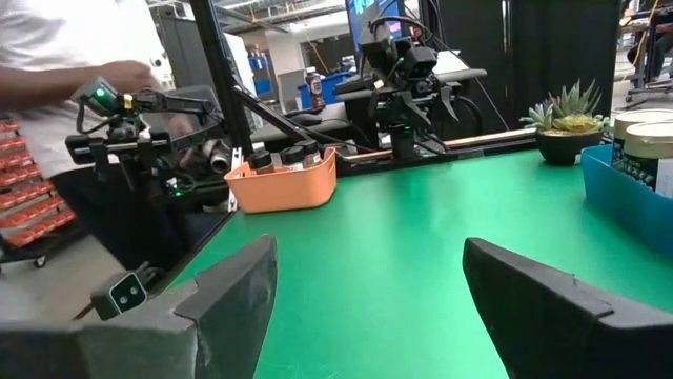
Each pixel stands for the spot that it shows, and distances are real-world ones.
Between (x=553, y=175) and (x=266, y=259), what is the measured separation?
2.047 ft

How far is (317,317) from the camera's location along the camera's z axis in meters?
0.361

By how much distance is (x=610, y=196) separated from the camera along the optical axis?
1.397ft

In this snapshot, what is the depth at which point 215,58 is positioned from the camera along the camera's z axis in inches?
27.79

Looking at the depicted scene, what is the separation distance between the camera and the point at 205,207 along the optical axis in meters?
0.904

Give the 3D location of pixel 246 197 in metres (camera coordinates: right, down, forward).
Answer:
(-0.181, 0.012, 0.652)

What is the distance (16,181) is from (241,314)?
12.191ft

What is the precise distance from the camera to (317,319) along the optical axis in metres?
0.357

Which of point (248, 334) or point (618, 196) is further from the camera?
point (618, 196)

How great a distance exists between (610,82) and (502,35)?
696 millimetres

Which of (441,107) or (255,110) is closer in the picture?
(441,107)

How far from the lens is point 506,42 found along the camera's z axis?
215.9 centimetres

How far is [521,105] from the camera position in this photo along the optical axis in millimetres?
2266

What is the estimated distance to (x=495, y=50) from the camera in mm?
2198

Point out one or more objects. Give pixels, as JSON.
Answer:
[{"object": "person", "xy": [63, 53]}]

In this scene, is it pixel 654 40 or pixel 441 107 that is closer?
pixel 441 107

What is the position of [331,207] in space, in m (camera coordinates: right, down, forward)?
(-0.018, 0.031, 0.633)

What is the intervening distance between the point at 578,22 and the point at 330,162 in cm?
212.6
